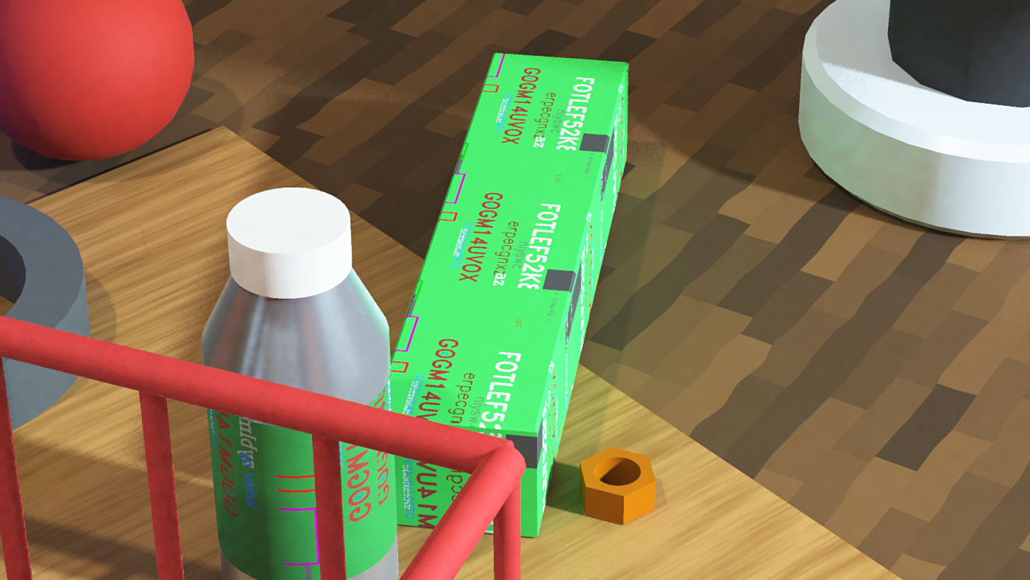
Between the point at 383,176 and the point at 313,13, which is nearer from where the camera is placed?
the point at 383,176

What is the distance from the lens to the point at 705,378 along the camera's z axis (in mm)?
788

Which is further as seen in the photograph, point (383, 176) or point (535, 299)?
point (383, 176)

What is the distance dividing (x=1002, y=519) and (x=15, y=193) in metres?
0.344

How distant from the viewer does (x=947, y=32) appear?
846mm

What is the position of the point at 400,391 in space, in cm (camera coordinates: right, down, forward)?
(-3.1, 2.7, 71.6)

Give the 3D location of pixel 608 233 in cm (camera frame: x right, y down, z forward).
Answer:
(3.0, -1.8, 84.6)

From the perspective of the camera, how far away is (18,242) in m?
0.803

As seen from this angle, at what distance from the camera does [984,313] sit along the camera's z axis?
0.816 metres

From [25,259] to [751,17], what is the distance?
308 mm

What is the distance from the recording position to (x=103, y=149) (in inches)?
34.11

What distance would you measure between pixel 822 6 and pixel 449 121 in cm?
15.9

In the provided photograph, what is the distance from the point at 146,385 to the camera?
24.55 inches

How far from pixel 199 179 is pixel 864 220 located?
0.218 meters

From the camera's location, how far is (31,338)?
2.078 ft

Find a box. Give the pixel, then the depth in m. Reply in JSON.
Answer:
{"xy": [513, 272], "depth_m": 0.764}

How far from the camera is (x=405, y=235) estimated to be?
2.801 ft

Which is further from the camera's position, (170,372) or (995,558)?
(995,558)
